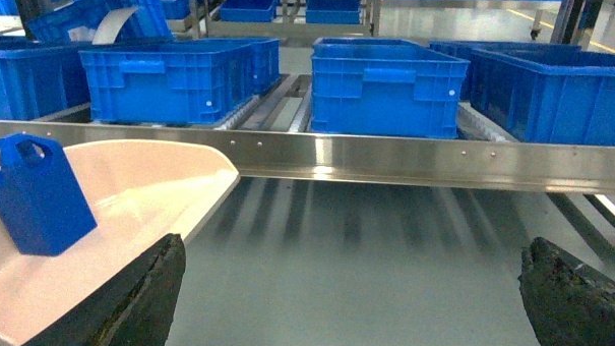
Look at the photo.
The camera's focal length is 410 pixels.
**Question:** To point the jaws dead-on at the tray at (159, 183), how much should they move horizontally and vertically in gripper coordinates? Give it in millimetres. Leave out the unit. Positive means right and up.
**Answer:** -151, -148

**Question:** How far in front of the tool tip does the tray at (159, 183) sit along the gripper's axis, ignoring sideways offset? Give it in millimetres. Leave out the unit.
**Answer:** 261

